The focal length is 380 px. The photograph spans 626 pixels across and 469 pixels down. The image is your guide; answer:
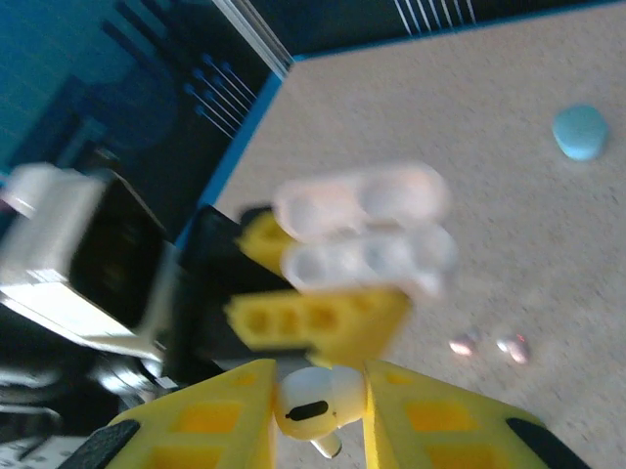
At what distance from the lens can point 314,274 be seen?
0.138 metres

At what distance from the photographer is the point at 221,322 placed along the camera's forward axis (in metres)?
0.143

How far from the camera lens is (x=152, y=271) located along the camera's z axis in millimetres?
136

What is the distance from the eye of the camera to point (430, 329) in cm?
39.9

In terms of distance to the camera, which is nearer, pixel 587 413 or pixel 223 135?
pixel 587 413

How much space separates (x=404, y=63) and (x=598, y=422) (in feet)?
1.763

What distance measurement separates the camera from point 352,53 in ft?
2.340

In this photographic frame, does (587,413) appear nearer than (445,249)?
No

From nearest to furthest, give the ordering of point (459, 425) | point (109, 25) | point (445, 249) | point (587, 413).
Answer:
1. point (459, 425)
2. point (445, 249)
3. point (587, 413)
4. point (109, 25)

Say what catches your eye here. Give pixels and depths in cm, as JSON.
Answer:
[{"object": "open case", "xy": [367, 244], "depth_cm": 13.3}, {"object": "white earbud", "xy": [321, 403], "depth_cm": 8.2}]

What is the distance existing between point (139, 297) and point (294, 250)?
56 mm

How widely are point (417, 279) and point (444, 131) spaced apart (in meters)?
0.434

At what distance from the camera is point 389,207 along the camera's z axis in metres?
0.131

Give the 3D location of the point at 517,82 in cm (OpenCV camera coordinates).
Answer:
(25.5, -19.5, 47.5)

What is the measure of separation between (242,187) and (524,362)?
0.539m

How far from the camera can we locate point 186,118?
0.752 meters

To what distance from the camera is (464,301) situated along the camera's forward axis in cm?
39.2

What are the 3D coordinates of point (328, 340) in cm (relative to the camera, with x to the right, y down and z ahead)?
(0.5, 3.4, 12.7)
